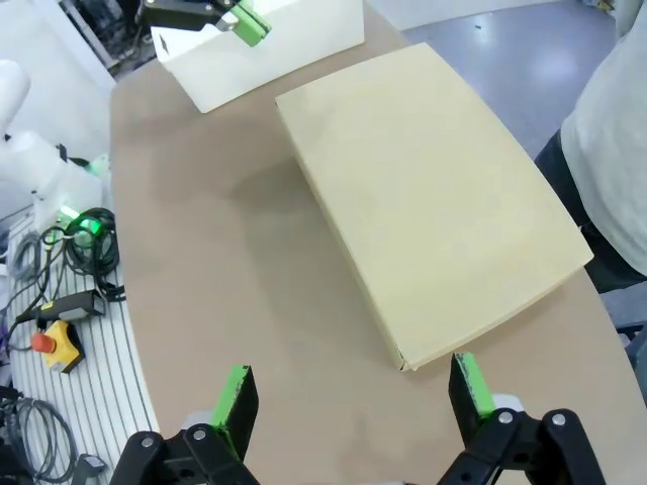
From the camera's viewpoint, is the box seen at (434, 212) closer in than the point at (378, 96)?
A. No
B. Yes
B
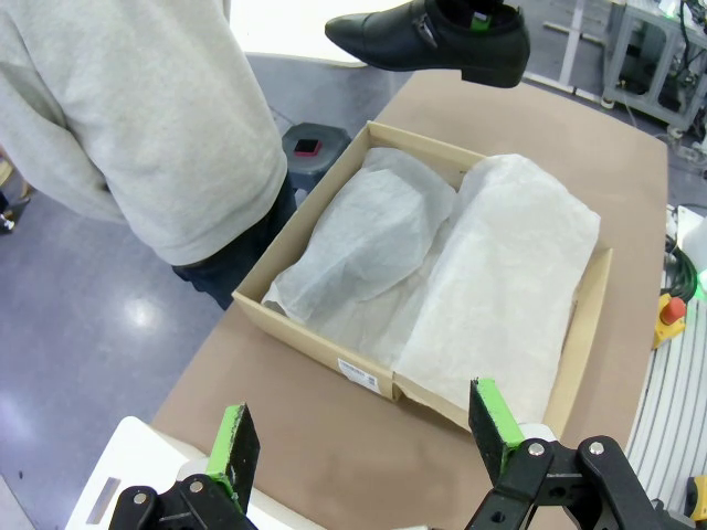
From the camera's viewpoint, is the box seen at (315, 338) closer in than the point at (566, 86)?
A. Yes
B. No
A
